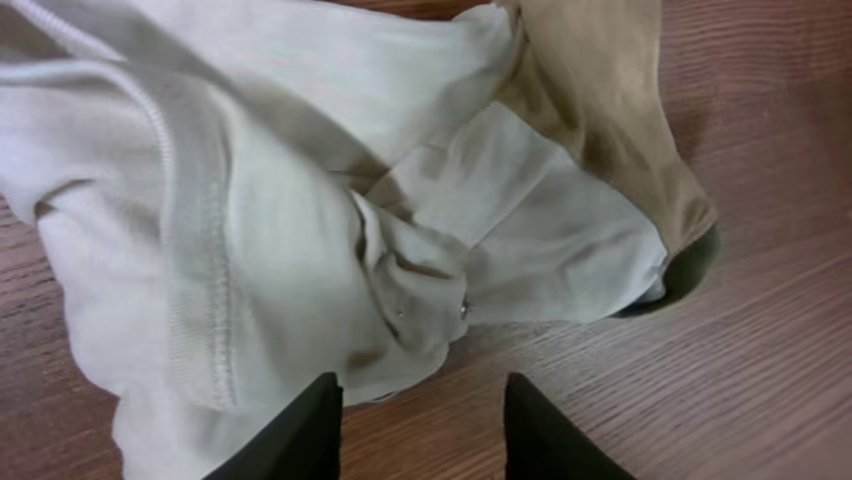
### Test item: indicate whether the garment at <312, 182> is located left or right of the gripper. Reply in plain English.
The garment at <312, 182> lies to the gripper's left.

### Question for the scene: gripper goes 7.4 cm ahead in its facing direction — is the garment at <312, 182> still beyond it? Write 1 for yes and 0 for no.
0

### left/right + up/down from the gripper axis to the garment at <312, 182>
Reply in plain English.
The gripper should go 3.3 cm to the left and 3.2 cm up.

